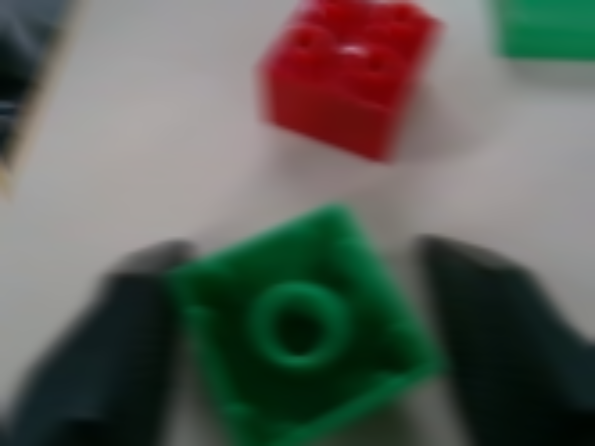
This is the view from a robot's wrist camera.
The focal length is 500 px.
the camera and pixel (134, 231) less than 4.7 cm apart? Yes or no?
No.
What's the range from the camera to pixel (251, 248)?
It's roughly 8 cm from the lens.
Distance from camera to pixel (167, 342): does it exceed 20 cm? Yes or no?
No.
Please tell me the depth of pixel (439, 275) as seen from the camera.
That's 10 cm.
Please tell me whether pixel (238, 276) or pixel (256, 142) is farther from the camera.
That would be pixel (256, 142).
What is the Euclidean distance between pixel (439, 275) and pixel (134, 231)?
roughly 6 cm
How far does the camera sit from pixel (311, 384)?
That's 8 cm.
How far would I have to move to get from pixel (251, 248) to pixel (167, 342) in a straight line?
Around 2 cm.
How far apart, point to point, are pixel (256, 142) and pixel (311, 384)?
I get 6 cm.
